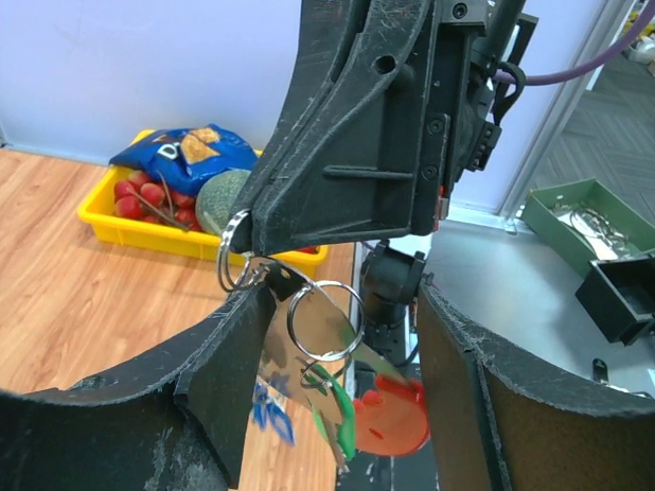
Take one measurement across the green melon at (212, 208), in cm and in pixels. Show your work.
Actual size ≈ 9.4 cm
Edges: (203, 229), (230, 170)
Apparent size = √((230 - 203)² + (229 - 170)²) = 65 px
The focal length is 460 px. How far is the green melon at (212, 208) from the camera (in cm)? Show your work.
Depth = focal length × actual size / apparent size = 460 × 9.4 / 65 = 66.5 cm
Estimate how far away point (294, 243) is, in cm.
13.8
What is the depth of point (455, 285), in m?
0.764
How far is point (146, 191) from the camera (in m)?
0.702
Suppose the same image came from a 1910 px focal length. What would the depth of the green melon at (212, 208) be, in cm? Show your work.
Depth = focal length × actual size / apparent size = 1910 × 9.4 / 65 = 276.2 cm
